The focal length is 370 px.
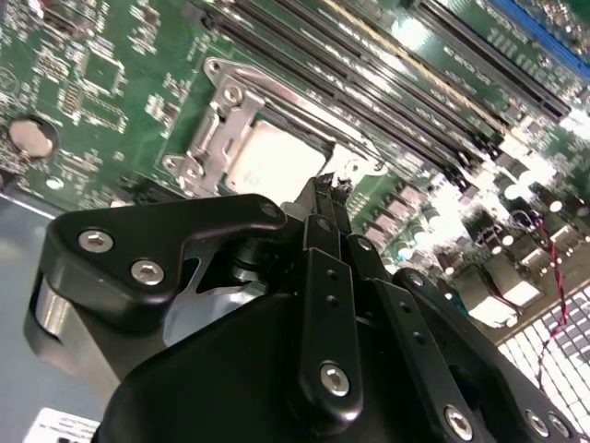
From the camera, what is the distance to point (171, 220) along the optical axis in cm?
9.0

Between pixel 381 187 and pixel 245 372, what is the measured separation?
15.0 cm

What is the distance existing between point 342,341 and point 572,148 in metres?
0.181

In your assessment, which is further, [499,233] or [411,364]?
[499,233]

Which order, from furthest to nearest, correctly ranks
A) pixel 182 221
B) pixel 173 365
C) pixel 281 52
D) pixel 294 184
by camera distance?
pixel 294 184, pixel 281 52, pixel 182 221, pixel 173 365

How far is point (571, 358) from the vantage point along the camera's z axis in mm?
177

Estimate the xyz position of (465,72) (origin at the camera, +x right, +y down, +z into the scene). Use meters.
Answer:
(0.078, -0.067, 0.165)

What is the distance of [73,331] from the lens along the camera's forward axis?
2.78 inches

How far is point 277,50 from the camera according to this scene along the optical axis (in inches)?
6.27

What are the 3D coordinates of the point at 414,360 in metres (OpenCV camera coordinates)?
(0.025, 0.030, 0.076)

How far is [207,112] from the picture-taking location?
0.173 meters

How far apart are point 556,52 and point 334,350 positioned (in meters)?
0.168

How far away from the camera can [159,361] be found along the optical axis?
6.3 cm

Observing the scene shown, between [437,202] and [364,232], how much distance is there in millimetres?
43

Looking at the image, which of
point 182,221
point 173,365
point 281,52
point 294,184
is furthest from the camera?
point 294,184

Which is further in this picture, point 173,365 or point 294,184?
point 294,184

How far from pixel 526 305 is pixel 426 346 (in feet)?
0.528

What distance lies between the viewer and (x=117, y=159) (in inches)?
7.64

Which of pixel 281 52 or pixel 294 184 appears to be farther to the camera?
pixel 294 184

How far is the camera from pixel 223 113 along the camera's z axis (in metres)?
0.175

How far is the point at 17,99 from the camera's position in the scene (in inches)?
6.99

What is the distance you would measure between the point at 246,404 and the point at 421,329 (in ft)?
0.157

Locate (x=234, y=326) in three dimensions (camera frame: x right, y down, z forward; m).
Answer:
(-0.012, 0.022, 0.076)
